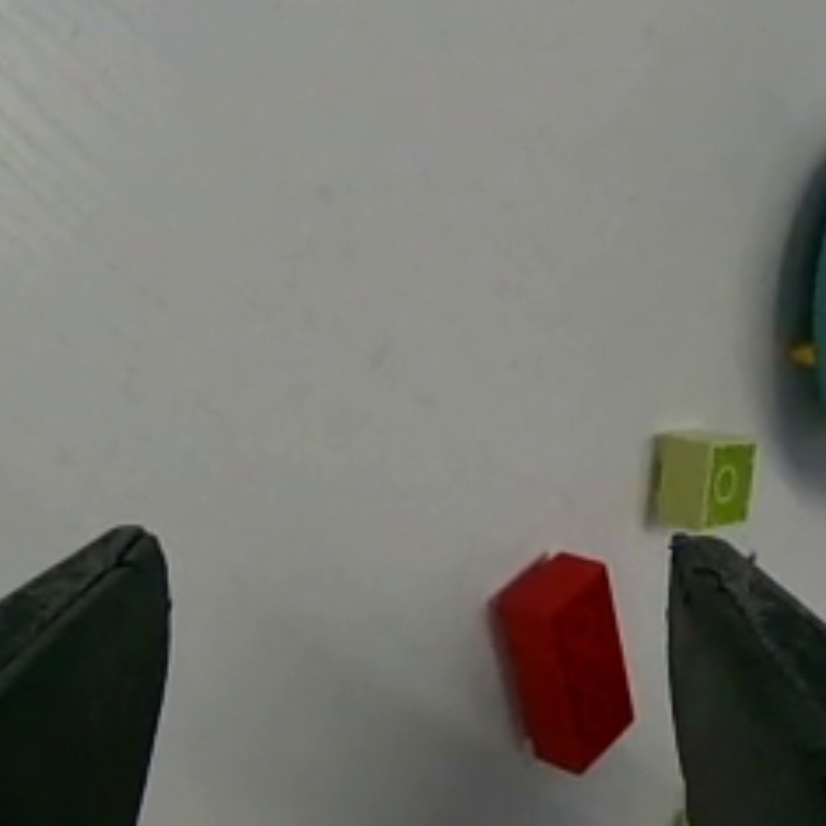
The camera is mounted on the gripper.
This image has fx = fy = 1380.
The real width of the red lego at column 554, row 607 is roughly 36 millimeters.
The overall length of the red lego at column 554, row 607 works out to 67 millimeters.
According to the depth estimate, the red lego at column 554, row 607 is 424 millimeters from the camera.
